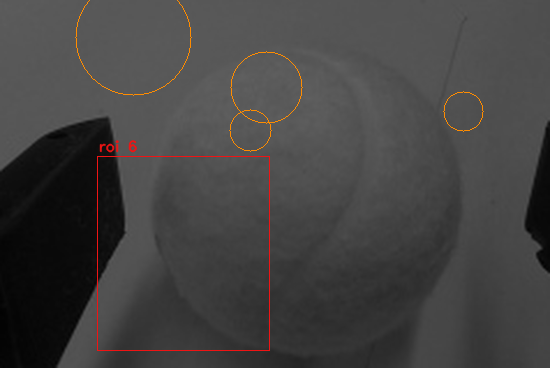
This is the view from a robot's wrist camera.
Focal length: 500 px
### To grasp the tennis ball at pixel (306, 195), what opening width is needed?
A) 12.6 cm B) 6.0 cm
B

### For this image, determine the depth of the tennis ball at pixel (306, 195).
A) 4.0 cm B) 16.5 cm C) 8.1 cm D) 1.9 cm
C

